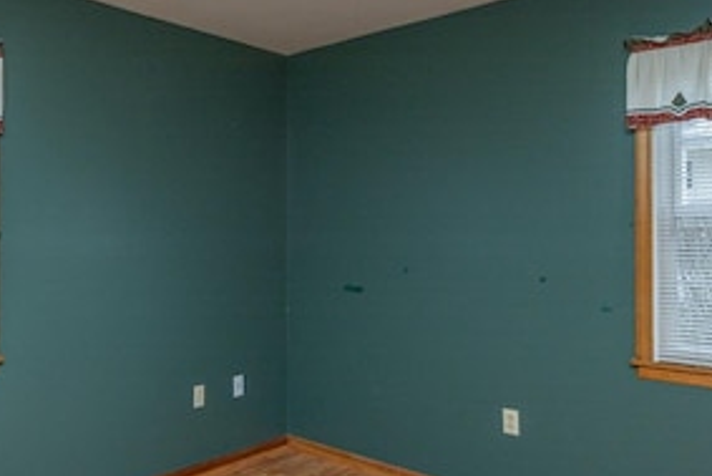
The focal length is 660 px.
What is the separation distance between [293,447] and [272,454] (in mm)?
176

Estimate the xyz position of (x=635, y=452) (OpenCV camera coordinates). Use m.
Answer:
(1.09, 0.88, 3.00)

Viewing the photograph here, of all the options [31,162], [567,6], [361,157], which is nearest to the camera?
[31,162]

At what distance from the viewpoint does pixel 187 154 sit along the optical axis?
3397mm

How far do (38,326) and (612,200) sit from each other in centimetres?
251

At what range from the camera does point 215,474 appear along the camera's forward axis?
345cm

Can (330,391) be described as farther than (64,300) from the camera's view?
Yes

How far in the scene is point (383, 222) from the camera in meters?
3.68

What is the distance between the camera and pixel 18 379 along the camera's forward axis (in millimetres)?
2577

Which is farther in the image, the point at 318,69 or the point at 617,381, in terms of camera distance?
the point at 318,69

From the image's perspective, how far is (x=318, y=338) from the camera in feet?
12.9

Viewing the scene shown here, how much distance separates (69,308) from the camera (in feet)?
9.17

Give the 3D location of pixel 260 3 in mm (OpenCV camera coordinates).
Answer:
(-479, -1116, 3146)

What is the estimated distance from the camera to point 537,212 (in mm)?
3246

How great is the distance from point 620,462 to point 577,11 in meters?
1.91

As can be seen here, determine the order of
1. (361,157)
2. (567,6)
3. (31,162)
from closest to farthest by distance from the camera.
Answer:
(31,162)
(567,6)
(361,157)

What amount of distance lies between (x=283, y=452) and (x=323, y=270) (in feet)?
3.66

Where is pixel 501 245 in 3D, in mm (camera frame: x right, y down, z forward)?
(638, 42, 3334)

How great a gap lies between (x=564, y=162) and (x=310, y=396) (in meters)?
1.89

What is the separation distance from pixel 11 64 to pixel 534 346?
104 inches

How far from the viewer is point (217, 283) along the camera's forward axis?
3578 millimetres

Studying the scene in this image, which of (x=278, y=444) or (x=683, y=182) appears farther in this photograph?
(x=278, y=444)

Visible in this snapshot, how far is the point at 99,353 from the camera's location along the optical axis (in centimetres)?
293
